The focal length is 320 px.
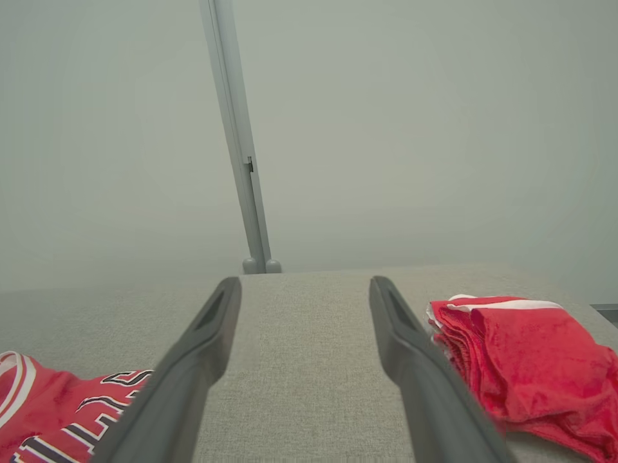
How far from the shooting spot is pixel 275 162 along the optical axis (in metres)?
0.730

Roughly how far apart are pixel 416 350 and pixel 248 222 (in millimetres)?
757

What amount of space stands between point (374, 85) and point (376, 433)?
2.038 ft

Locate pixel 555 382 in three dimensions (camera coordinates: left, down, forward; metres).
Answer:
(-0.186, 0.114, 0.231)

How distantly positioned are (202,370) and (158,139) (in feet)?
2.566

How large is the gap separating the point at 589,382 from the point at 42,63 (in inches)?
41.09

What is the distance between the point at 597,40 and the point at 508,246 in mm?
430

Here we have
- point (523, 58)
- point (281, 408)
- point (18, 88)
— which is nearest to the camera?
point (281, 408)

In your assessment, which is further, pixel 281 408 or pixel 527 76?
pixel 527 76

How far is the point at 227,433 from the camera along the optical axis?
247 millimetres

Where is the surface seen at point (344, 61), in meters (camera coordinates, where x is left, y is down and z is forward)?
(-0.066, -0.333, 0.646)

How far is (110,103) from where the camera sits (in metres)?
0.712

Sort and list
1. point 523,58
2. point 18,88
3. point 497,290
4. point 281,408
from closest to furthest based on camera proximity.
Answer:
point 281,408, point 497,290, point 523,58, point 18,88

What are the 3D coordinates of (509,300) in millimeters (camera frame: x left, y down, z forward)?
(-199, 69, 316)

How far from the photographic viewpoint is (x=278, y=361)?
31.6 centimetres

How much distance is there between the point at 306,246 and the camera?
0.807 metres

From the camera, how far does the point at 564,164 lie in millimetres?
691

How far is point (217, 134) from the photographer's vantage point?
0.730 metres

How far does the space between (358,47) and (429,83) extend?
0.156 m

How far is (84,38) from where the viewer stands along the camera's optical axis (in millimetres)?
665

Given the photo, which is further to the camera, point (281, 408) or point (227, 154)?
point (227, 154)

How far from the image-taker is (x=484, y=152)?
694mm

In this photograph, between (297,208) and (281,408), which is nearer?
(281,408)
